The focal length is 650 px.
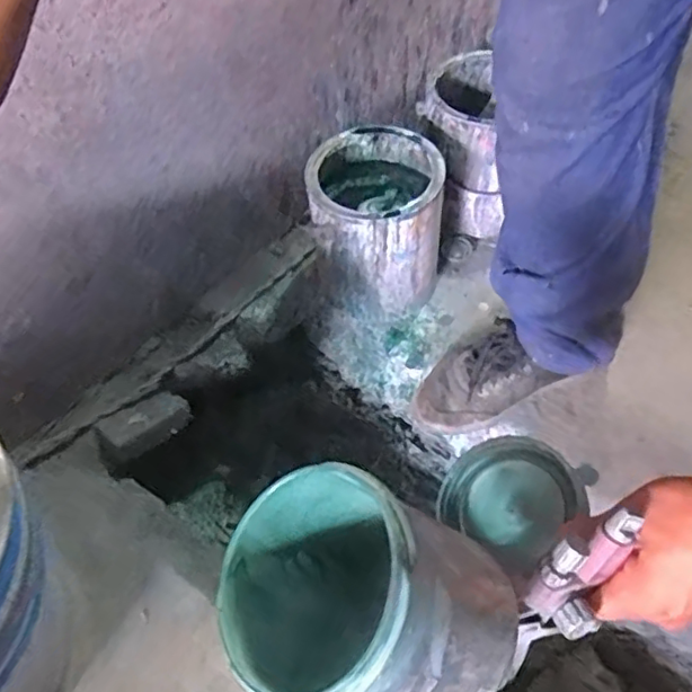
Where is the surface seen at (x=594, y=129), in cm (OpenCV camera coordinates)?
(20.4, -17.8, 53.2)

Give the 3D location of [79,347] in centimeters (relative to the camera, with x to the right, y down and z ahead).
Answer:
(-32.2, 0.2, 78.5)

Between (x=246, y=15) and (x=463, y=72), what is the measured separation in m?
0.36

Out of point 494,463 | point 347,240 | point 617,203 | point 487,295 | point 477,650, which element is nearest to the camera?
point 477,650

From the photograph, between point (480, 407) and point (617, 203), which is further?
point (480, 407)

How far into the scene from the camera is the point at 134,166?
0.70 metres

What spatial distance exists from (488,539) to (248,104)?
58.4cm

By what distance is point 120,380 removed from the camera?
0.85 meters

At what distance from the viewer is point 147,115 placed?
67.7 centimetres

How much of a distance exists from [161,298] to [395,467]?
431mm

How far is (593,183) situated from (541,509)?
297 mm

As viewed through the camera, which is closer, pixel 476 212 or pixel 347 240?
pixel 347 240

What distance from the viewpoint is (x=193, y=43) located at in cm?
67.4

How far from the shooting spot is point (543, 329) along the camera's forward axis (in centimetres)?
71.6

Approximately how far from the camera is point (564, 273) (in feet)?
2.16

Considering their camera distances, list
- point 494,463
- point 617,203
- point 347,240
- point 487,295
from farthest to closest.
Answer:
1. point 487,295
2. point 347,240
3. point 617,203
4. point 494,463

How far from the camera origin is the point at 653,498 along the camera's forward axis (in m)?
0.36

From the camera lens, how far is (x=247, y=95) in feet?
2.56

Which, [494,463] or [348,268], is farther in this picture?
[348,268]

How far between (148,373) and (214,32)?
43.3cm

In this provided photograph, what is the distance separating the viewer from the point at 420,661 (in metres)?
0.25

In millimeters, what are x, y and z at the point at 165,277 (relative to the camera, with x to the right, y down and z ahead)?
(-231, -87, 831)

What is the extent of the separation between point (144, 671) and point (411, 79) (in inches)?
35.50
